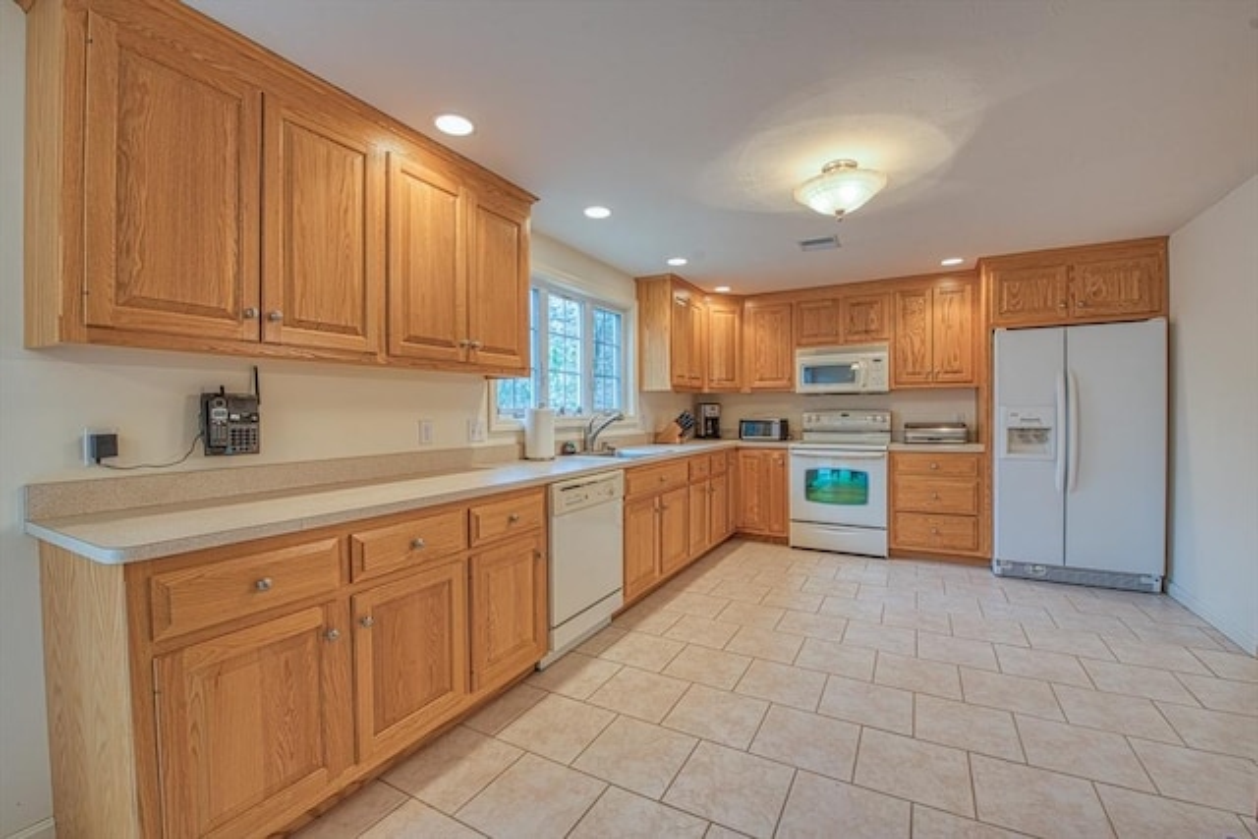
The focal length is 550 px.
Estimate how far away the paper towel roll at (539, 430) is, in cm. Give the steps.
Edge pixels: (539, 407), (539, 460)
True span parallel to the image plane ≈ 30.8 cm
Span in pixels = 460 - 407 = 53 px
Distance = focal length · true span / span in pixels = 550 · 30.8 / 53 = 319.6 cm
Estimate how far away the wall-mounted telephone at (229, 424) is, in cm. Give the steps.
Edge pixels: (229, 392), (229, 455)
True span parallel to the image plane ≈ 20.8 cm
Span in pixels = 455 - 392 = 63 px
Distance = focal length · true span / span in pixels = 550 · 20.8 / 63 = 181.6 cm
